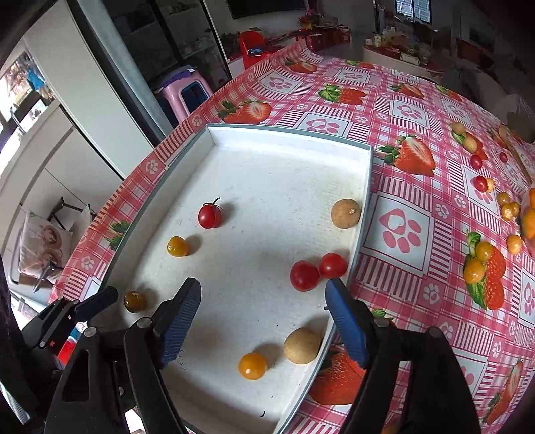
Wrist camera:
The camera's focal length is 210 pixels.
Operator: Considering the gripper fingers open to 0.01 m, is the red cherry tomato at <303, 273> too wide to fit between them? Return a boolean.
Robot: true
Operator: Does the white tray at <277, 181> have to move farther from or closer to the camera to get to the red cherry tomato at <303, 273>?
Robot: closer
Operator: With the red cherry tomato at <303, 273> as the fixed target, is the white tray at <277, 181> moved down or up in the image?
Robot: down
